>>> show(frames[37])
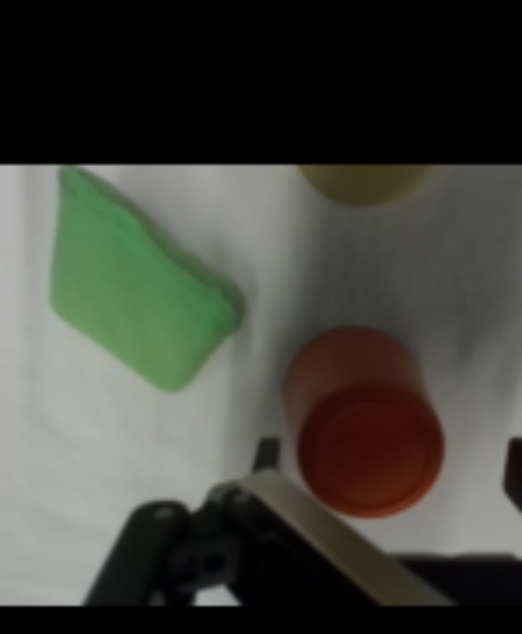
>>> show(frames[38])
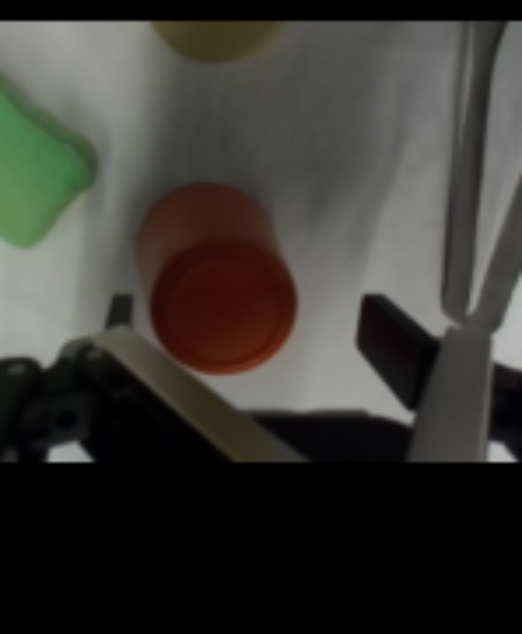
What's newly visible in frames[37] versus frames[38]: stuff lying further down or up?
up
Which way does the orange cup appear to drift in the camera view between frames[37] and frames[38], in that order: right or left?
left
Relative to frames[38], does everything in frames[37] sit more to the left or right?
right
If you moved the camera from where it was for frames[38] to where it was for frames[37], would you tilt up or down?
up
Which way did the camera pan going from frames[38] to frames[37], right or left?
left
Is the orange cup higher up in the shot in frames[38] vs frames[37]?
yes
